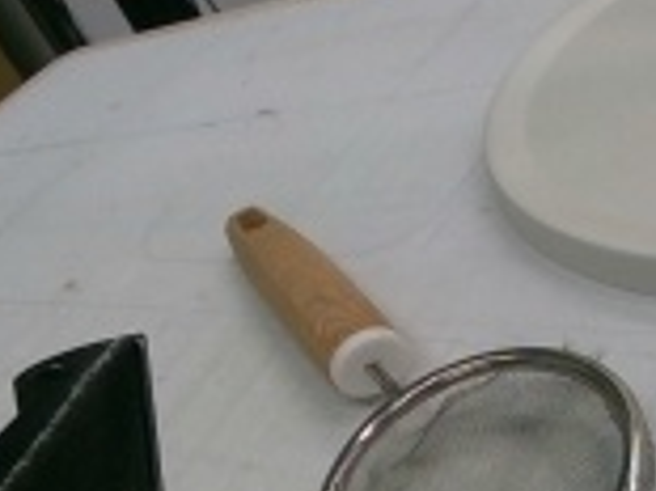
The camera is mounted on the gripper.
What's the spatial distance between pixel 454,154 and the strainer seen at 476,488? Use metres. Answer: 0.15 metres
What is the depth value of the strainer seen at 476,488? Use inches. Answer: 7 inches
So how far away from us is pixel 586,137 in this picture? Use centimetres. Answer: 26 centimetres
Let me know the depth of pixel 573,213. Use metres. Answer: 0.23 metres
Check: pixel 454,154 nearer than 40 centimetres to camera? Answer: yes
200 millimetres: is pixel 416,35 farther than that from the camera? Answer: yes
